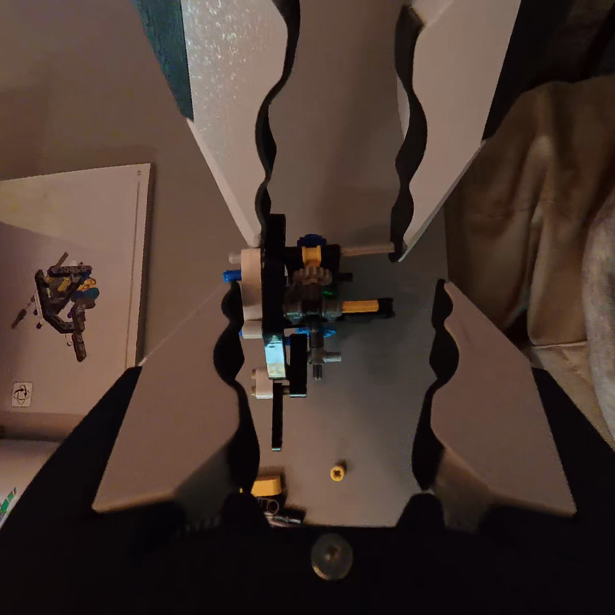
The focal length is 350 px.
In the comparison between point (124, 233) and point (220, 51), the closer to the camera is point (220, 51).
Point (497, 43) appears at a camera distance of 8.7 cm.
Relative to point (561, 452), point (43, 103) is further back by 22.8 cm.
Point (235, 476) and point (333, 337) differ in depth, and the closer of them is point (235, 476).
From point (333, 337) to point (235, 476) it is 13.6 cm.
The real-world distance between point (124, 233) and point (43, 103) is approximately 13.7 cm.
